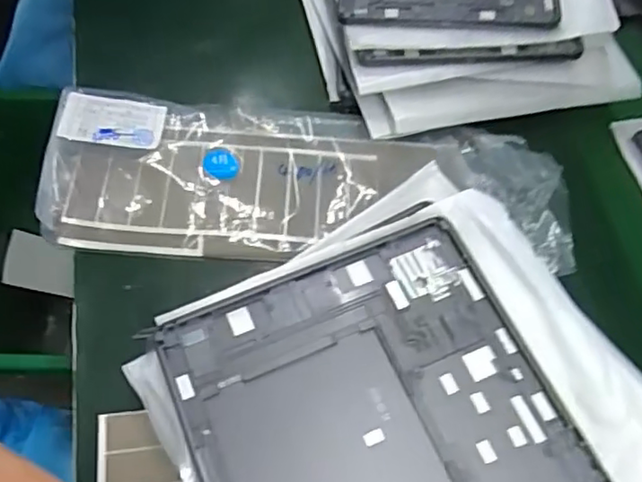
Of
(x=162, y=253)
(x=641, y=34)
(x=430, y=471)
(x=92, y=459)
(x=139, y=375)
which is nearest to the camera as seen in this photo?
(x=430, y=471)

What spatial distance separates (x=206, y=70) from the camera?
70.4 centimetres

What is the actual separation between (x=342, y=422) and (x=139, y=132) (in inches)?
10.18

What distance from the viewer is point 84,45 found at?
678mm

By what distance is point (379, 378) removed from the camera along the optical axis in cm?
30.1

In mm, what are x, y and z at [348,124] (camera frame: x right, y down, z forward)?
(22, -91, 484)

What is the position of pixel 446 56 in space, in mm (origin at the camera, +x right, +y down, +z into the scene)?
(94, -138, 462)

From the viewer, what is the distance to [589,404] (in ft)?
0.973

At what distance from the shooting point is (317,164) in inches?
17.85

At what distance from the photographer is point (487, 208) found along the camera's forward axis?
0.340 metres

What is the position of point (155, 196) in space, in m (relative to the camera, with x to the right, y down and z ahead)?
(-0.115, -0.031, 0.428)

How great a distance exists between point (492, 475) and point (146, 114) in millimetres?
327

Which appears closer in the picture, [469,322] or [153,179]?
[469,322]

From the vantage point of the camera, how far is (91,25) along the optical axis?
2.210ft

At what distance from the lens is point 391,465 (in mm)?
285

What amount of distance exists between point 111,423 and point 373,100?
287mm

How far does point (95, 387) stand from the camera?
373 mm

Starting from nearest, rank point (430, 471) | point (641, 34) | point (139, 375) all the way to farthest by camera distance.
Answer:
point (430, 471), point (139, 375), point (641, 34)

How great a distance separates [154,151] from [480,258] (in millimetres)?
236

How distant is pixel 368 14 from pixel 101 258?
0.270 m

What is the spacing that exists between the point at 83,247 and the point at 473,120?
299 millimetres

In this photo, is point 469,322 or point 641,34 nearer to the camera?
point 469,322
